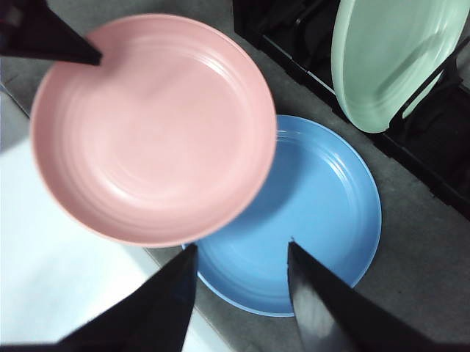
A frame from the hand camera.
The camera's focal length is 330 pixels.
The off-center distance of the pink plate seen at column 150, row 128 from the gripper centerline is 77 millimeters to the left.
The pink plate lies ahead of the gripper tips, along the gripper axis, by 170 millimeters.
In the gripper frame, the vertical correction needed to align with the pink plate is 8 millimeters up.
